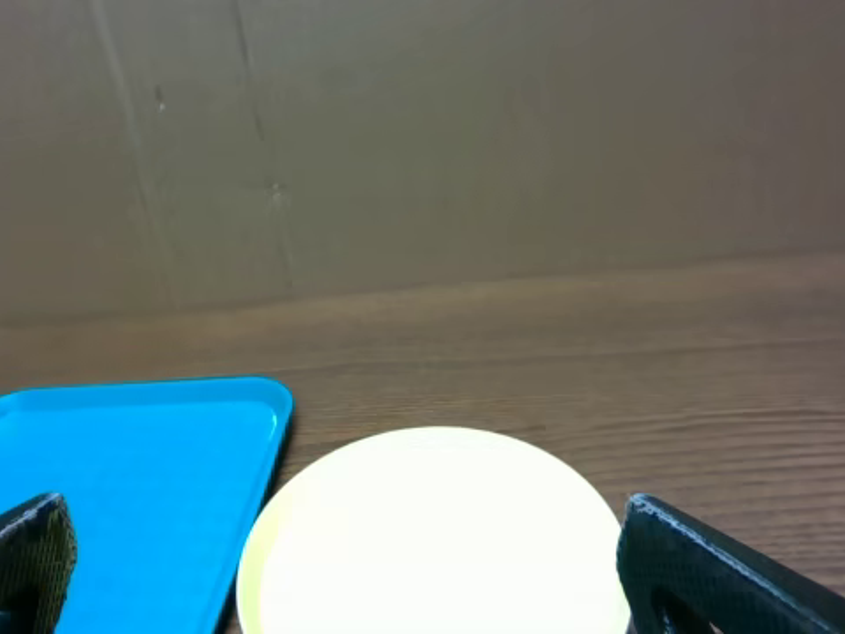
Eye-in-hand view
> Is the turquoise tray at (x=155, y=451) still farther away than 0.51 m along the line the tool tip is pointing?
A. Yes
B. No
B
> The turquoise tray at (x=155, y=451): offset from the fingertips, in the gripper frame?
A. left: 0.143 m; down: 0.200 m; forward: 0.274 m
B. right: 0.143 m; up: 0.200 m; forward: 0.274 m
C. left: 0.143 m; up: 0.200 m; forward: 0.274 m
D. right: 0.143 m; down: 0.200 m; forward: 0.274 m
A
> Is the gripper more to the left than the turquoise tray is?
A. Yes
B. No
B
